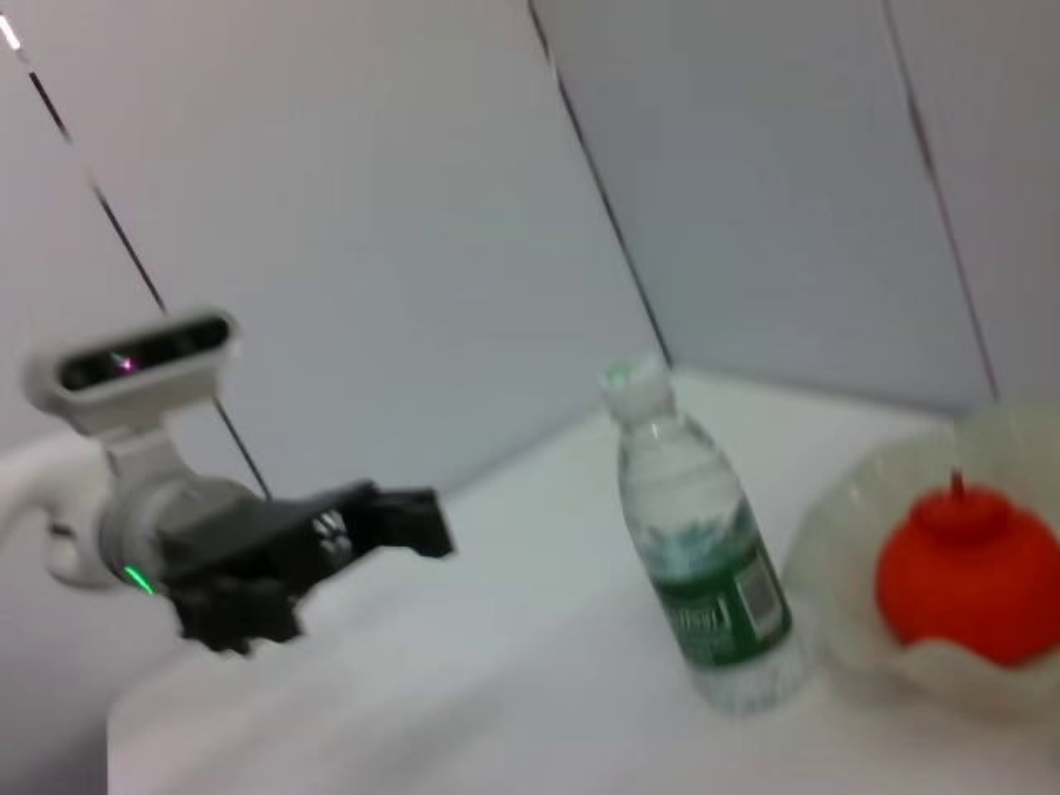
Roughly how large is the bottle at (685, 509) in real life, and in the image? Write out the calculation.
True span ≈ 18.3 cm
Opposite edges: (625, 365), (767, 705)
Span in the image = √((767 - 625)² + (705 - 365)²) = 368 px
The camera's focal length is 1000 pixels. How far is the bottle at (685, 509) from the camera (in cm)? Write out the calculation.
Distance from the camera = focal length · true span / span in the image = 1000 · 18.3 / 368 = 49.7 cm
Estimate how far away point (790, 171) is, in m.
0.714
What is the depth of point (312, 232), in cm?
87.0
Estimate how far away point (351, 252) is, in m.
0.886
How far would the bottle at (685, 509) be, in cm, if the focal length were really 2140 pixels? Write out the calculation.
Distance from the camera = focal length · true span / span in the image = 2140 · 18.3 / 368 = 106.4 cm
